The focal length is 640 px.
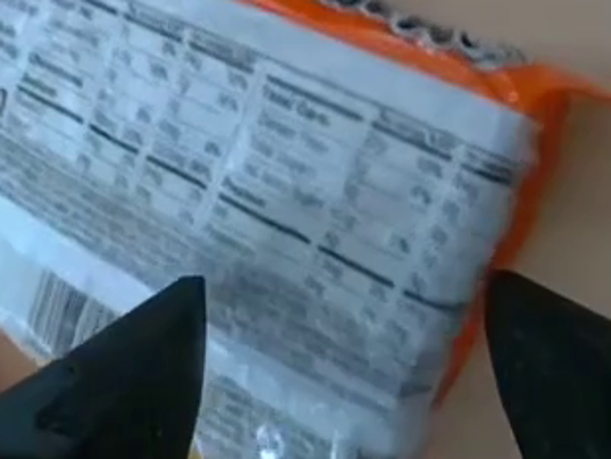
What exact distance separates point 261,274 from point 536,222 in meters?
0.056

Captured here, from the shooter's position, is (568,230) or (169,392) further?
(568,230)

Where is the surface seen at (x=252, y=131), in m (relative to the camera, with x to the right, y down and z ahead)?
(-0.009, -0.016, 0.104)

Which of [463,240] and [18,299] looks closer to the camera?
[463,240]

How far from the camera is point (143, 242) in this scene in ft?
0.383

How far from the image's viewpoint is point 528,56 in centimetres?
12.0

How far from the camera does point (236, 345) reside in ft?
0.361

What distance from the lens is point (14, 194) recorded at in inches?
5.30

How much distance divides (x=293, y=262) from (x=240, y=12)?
0.042 m

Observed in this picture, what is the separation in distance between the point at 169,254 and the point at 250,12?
1.72 inches

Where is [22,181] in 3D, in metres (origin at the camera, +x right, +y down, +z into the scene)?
(-0.060, -0.010, 0.133)

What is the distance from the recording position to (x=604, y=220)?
4.67 inches

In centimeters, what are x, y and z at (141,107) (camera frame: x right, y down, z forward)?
(-3.0, -2.2, 11.5)

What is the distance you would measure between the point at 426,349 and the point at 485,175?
2.8cm

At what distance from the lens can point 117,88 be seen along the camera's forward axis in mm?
118

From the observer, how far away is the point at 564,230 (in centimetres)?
12.3

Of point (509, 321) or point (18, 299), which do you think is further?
point (18, 299)

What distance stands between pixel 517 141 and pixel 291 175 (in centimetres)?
3.4

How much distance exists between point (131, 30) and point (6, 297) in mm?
65

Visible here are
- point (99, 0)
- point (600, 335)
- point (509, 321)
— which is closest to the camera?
point (600, 335)

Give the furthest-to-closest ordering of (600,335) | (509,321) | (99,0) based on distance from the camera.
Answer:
(99,0), (509,321), (600,335)

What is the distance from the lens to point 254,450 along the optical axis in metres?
0.113

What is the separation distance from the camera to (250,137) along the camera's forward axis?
104 mm
